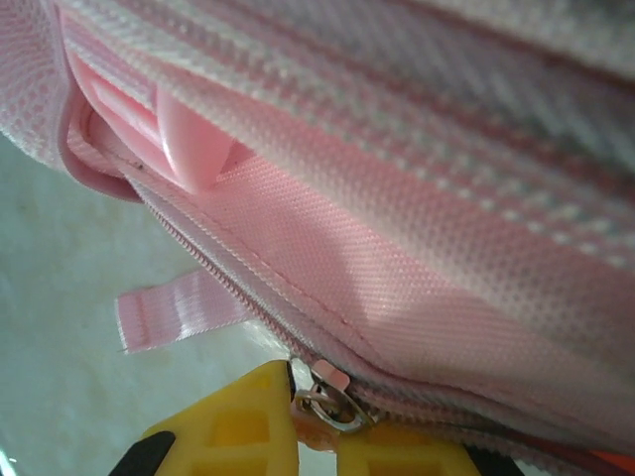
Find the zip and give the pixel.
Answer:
(223, 271)

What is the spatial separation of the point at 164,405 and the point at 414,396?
13.8 centimetres

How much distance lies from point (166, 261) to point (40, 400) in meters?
0.10

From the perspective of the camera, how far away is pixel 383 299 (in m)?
0.06

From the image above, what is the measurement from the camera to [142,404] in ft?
0.56

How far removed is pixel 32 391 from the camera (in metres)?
0.20

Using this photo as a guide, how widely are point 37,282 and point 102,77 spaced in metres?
0.18

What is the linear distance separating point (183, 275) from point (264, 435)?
116 mm

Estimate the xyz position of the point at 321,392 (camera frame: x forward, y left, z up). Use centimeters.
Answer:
(6.7, -0.1, -2.6)

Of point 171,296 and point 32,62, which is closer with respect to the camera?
point 32,62

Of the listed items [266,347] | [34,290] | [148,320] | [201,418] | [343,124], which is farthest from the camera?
[34,290]

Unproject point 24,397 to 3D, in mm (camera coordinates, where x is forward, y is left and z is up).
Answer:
(199, 151, -80)

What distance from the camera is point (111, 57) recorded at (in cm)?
6.3

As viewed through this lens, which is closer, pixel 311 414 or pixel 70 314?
pixel 311 414

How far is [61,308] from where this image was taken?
19.5 cm

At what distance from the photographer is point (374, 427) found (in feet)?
0.21

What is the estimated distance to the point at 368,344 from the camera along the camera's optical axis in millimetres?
65

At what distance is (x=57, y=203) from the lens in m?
0.20
